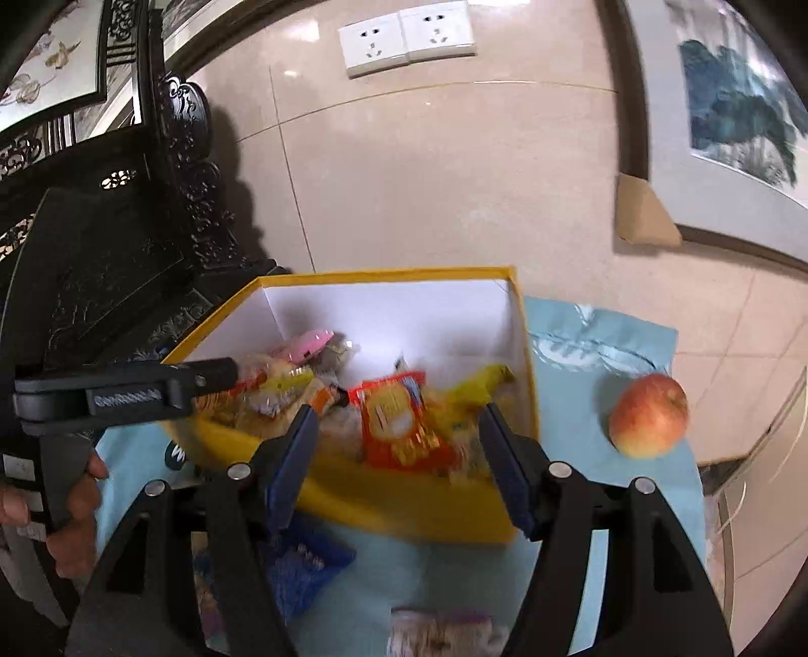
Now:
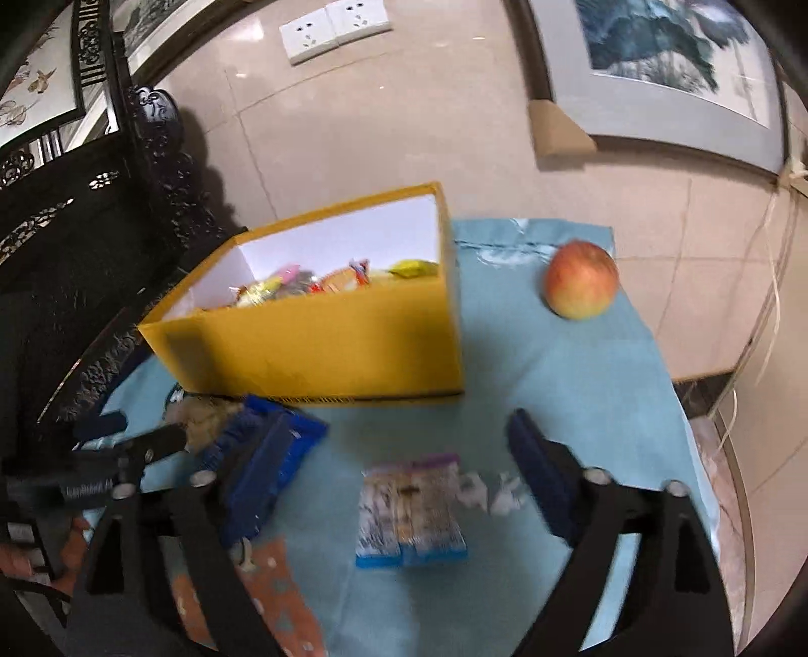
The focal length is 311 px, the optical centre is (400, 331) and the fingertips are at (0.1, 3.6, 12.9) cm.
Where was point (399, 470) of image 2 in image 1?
[431, 622]
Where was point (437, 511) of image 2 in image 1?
out of view
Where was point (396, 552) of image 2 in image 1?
out of view
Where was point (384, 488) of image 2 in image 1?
[413, 638]
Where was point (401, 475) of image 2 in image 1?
[432, 627]
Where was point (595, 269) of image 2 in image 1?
[670, 415]
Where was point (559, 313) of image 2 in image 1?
[619, 447]
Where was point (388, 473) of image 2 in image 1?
[419, 622]
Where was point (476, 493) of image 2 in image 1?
[503, 645]
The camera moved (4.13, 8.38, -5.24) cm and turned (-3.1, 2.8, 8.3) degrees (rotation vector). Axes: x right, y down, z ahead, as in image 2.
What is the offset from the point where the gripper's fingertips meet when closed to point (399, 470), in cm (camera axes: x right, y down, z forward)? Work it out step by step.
Same point in image 1: (431, 622)
Lens distortion: too large to triangulate
Depth by eye ≈ 20.1 cm
Right of the camera ≈ -0.1 cm
Down from the camera ≈ 9.7 cm
Offset = (right, down, depth) − fingertips = (-0.1, 9.7, 20.1) − (0.1, 3.6, 12.9) = (-0.2, 6.1, 7.2) cm
Between the fingers? no
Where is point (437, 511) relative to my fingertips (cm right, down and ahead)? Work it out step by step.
Same point in image 1: out of view, so can't triangulate
Depth by eye ≈ 17.0 cm
Right of the camera ≈ 2.3 cm
Down from the camera ≈ 11.3 cm
Offset = (right, down, depth) − fingertips = (2.3, 11.3, 17.0) − (0.1, 3.6, 12.9) = (2.2, 7.7, 4.1) cm
Between the fingers? no
